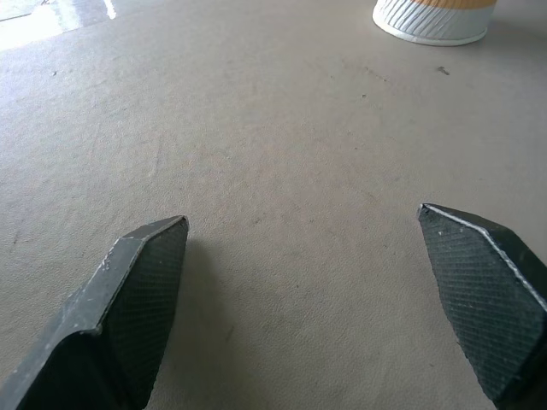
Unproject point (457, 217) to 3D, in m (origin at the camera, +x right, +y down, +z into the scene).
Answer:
(0.044, 0.003, 0.081)

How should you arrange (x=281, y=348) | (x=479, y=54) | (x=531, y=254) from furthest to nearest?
1. (x=479, y=54)
2. (x=281, y=348)
3. (x=531, y=254)

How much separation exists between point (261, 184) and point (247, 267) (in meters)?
0.033

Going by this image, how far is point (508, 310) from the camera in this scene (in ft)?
0.204

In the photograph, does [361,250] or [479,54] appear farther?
[479,54]

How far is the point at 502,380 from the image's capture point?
63 mm

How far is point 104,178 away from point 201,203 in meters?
0.036

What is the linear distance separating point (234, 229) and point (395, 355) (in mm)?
57

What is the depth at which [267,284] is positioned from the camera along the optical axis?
0.315ft

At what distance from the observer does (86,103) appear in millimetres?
144

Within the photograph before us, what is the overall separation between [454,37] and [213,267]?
0.193 meters

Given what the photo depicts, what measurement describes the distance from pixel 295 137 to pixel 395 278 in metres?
0.067

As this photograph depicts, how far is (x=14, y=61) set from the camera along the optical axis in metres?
0.166

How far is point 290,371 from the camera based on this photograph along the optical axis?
0.269ft

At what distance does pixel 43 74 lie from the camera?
0.518 feet

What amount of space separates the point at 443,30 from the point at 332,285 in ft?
0.580

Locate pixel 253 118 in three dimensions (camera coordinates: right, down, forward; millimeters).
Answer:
(-9, -37, 141)

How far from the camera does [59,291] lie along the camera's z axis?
90 mm

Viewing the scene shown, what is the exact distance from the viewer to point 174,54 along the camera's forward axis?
0.573 ft

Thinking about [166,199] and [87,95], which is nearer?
[166,199]

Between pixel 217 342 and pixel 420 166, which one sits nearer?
pixel 217 342

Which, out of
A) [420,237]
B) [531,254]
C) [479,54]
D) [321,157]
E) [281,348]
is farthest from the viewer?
[479,54]

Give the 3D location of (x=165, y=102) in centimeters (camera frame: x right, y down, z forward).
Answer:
(-4.7, -4.5, 14.6)
